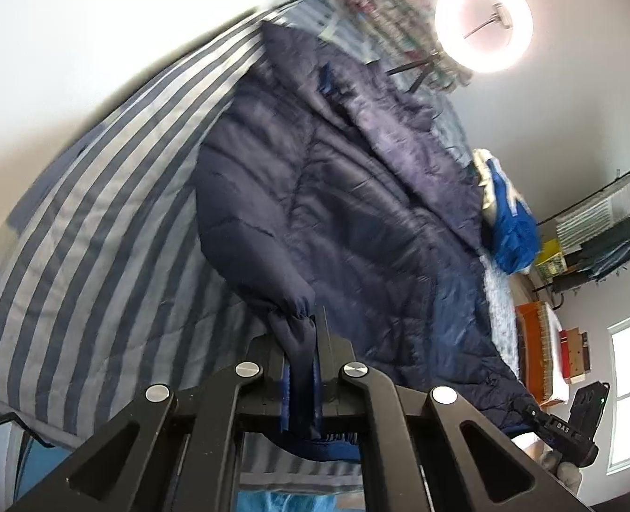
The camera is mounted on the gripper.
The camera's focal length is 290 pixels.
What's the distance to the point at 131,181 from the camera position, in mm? 190
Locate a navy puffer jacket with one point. 345,206
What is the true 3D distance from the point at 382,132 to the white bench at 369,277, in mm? Not in the image
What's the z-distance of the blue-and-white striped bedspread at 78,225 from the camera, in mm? 153
